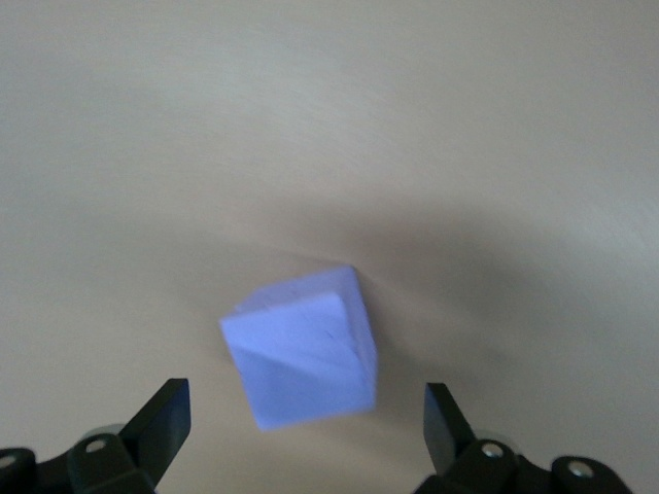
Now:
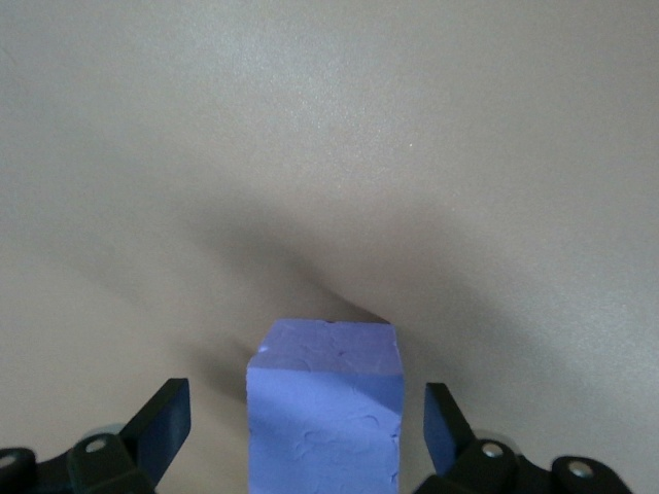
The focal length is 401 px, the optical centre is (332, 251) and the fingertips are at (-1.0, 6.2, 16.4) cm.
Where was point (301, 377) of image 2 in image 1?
[263, 319]
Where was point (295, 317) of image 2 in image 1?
[269, 284]
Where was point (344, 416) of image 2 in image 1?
[306, 339]
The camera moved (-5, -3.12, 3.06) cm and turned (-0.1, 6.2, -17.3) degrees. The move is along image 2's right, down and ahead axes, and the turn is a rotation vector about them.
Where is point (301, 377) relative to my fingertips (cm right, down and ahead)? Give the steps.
Same point in image 1: (263, 319)
Lens distortion: small
Without the rotation = (263, 319) rotated by (0.1, -6.2, 17.3) degrees = (200, 289)
Parallax in x = 200 - 301 = -101 px
Pixels from centre = 200 - 332 = -132 px
Depth = (focal length × move right - pixels from centre × move ahead) / parallax = (401 × (-5) - (-132) × 3.06) / (-101) = (-2005 - (-403.92)) / (-101) = -1601.08 / (-101) = 15.9 cm
Right of the camera = (x - centre x) × depth / focal length = (301 - 332) × 15.9 / 401 = -1.2 cm
Down from the camera = (y - centre y) × depth / focal length = (377 - 251) × 15.9 / 401 = 5.0 cm
From the fingertips = (right, down, depth) - fingertips = (-1.2, 5.0, 15.9) - (-1.0, 6.2, 16.4) = (-0.2, -1.2, -0.5) cm
Between the fingers? maybe
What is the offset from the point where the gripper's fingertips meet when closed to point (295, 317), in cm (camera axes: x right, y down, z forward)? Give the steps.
Same point in image 1: (269, 284)
Lens distortion: small
Without the rotation = (269, 284) rotated by (0.1, -6.2, 17.3) degrees = (217, 257)
Parallax in x = 217 - 295 = -78 px
Pixels from centre = 217 - 332 = -115 px
Depth = (focal length × move right - pixels from centre × move ahead) / parallax = (401 × (-5) - (-115) × 3.06) / (-78) = (-2005 - (-351.9)) / (-78) = -1653.1 / (-78) = 21.2 cm
Right of the camera = (x - centre x) × depth / focal length = (295 - 332) × 21.2 / 401 = -2.0 cm
Down from the camera = (y - centre y) × depth / focal length = (317 - 251) × 21.2 / 401 = 3.5 cm
From the fingertips = (right, down, depth) - fingertips = (-2.0, 3.5, 21.2) - (-1.0, 6.2, 16.4) = (-1.0, -2.7, 4.8) cm
Between the fingers? no
